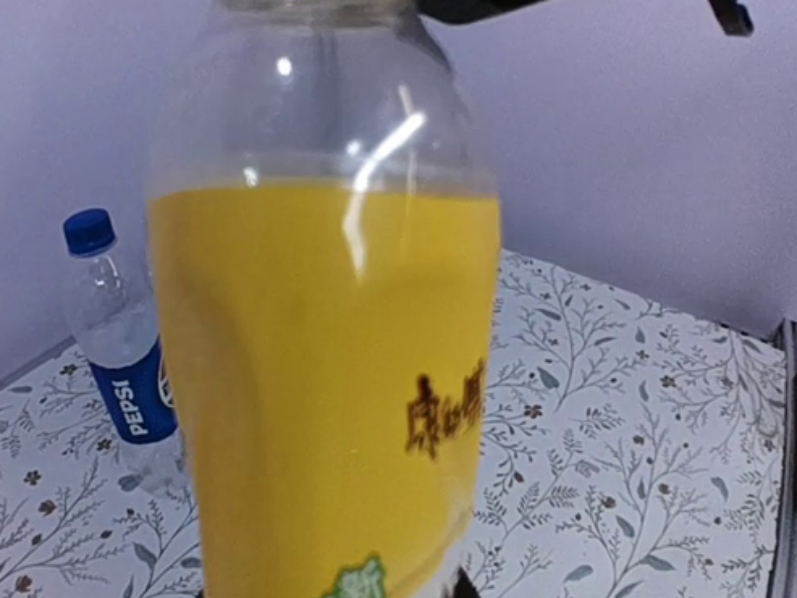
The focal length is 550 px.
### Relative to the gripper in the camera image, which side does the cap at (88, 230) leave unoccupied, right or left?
Right

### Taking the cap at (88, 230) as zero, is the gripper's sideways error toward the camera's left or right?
Right

